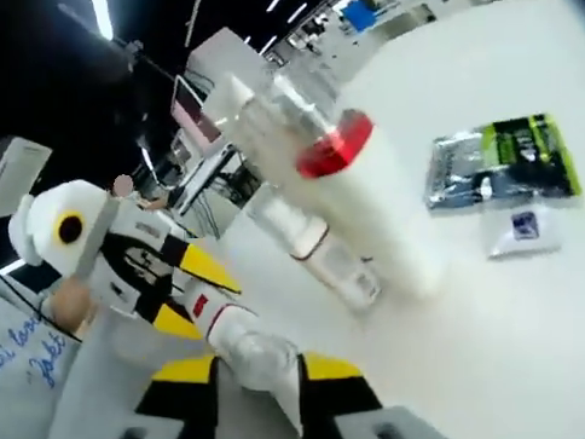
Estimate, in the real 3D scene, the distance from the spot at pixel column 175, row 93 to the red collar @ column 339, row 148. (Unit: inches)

30.1

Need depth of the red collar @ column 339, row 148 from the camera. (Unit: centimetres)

10.3

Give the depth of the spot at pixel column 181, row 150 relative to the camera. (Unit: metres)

1.555

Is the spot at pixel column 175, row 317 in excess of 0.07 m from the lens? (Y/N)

Y

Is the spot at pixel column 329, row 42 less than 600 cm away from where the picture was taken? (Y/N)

Y

